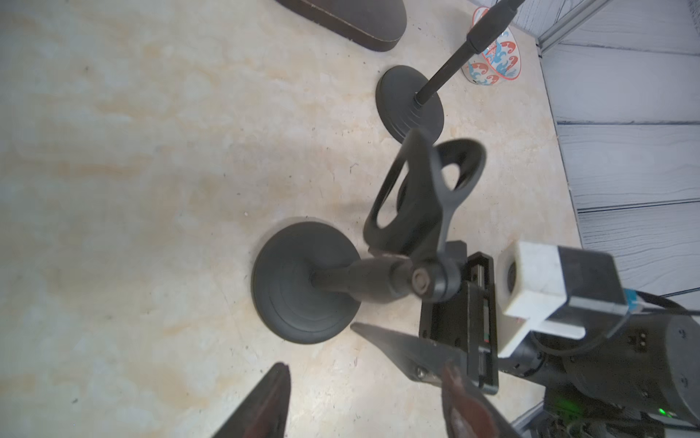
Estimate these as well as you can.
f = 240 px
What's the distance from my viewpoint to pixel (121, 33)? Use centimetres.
21.6 centimetres

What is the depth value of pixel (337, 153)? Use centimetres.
29.6 centimetres

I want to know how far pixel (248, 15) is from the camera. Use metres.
0.272 metres

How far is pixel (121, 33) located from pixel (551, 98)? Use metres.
0.837 metres

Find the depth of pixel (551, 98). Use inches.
25.0 inches

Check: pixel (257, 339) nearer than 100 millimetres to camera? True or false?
false

